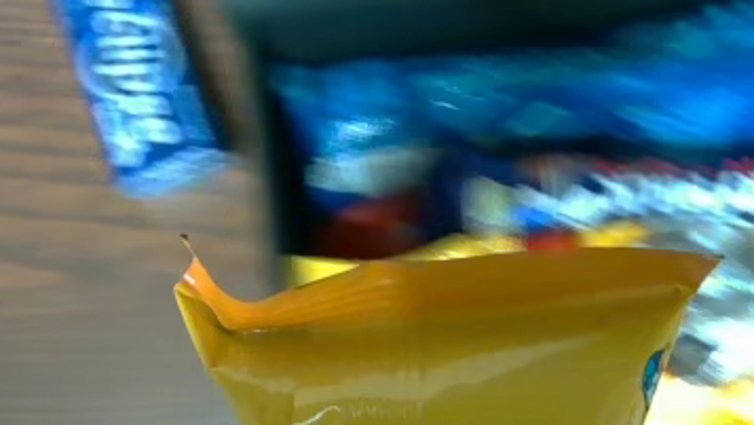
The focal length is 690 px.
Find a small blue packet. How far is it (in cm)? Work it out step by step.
Location: (115, 7)
Opposite edges: (87, 99), (190, 62)
Size in pixels = sqrt((190 - 87)**2 + (99 - 62)**2) = 109 px
Physical size ~ 3.7 cm
Depth = focal length * physical size / size in pixels = 690 * 3.7 / 109 = 23.4 cm
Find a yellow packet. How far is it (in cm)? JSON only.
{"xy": [438, 385], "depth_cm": 7.2}
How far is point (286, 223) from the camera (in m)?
0.210
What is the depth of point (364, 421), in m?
0.073
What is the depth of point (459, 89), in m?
0.196
